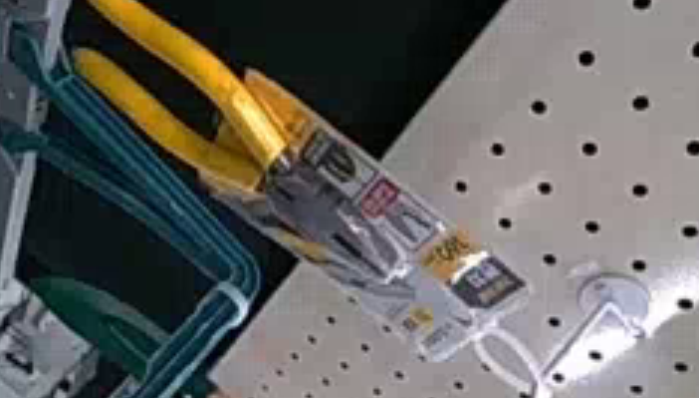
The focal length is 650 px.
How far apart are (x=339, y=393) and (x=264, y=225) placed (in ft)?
0.73

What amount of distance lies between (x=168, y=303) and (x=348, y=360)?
177 mm

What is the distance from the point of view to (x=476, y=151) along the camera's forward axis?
1.035 ft

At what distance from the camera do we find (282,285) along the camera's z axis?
429mm

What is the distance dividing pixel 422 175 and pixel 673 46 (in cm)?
12.7

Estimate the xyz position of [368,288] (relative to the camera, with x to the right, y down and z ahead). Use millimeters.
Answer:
(8, 39, 280)

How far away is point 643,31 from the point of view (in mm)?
258

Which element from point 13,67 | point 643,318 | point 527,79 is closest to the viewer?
point 13,67

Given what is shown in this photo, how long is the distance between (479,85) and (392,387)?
0.23 metres

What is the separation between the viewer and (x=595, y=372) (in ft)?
1.16

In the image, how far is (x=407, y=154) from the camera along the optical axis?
0.33 metres

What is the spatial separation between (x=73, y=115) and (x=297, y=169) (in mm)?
90

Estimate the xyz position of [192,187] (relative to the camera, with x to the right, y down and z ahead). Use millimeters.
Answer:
(-101, -7, 412)

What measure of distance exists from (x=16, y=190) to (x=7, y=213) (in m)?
0.02

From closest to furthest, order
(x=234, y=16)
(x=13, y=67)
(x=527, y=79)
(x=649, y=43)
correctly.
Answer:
(x=13, y=67)
(x=649, y=43)
(x=527, y=79)
(x=234, y=16)

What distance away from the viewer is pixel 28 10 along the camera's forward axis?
0.22 metres

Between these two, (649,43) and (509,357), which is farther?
(509,357)

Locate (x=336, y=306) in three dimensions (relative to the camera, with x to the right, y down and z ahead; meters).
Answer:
(-0.009, 0.070, 0.415)

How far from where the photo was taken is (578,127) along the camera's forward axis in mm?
289

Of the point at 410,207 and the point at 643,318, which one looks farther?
the point at 643,318

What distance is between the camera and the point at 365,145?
1.196 ft

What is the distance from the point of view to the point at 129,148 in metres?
0.25

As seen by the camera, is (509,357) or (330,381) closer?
(509,357)
